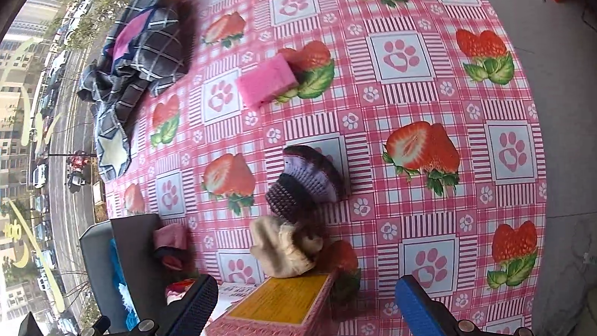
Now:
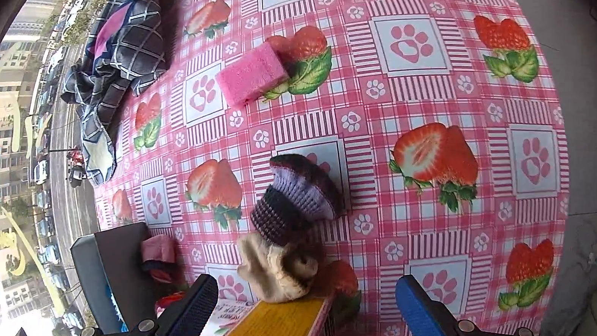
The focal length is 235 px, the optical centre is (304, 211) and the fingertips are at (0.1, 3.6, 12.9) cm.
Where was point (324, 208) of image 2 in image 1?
[328, 190]
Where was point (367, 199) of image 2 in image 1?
[365, 186]
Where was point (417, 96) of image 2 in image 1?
[405, 100]
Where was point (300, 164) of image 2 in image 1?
[309, 152]
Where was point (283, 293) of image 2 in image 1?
[291, 267]
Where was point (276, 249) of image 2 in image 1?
[287, 227]
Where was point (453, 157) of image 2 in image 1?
[437, 149]
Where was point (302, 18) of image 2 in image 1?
[309, 33]
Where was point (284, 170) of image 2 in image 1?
[295, 157]
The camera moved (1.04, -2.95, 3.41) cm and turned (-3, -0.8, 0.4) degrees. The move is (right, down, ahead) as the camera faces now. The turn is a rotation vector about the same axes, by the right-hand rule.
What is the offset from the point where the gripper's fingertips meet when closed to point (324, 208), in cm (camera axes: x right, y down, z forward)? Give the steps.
Same point in image 1: (328, 190)
Lens distortion: small
Corrected for the turn = (328, 190) rotated by (3, 0.8, -0.4) degrees = (331, 177)
Disparity in y = 177 - 208 = -31 px
Pixels from centre = 177 - 211 = -34 px
Depth = (focal length * move down - pixels from centre * move ahead) / disparity = (235 * (-2.95) - (-34) * 3.41) / (-31) = (-693.25 - (-115.94)) / (-31) = -577.31 / (-31) = 18.6 cm
Right of the camera = (x - centre x) * depth / focal length = (324 - 304) * 18.6 / 235 = 1.6 cm
Down from the camera = (y - centre y) * depth / focal length = (208 - 211) * 18.6 / 235 = -0.2 cm
From the fingertips = (right, down, depth) - fingertips = (1.6, -0.2, 18.6) - (0.1, 3.6, 12.9) = (1.5, -3.8, 5.7) cm
Between the fingers? no
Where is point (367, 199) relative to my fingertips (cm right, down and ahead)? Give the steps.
Same point in image 1: (365, 186)
Lens distortion: small
Corrected for the turn = (365, 186) rotated by (3, 0.8, -0.4) degrees = (369, 173)
Disparity in y = 173 - 199 = -26 px
Pixels from centre = 173 - 211 = -38 px
Depth = (focal length * move down - pixels from centre * move ahead) / disparity = (235 * (-2.95) - (-38) * 3.41) / (-26) = (-693.25 - (-129.58)) / (-26) = -563.67 / (-26) = 21.7 cm
Right of the camera ≈ 6.0 cm
Down from the camera ≈ -1.1 cm
From the fingertips = (right, down, depth) - fingertips = (6.0, -1.1, 21.7) - (0.1, 3.6, 12.9) = (5.9, -4.7, 8.8) cm
Between the fingers? no
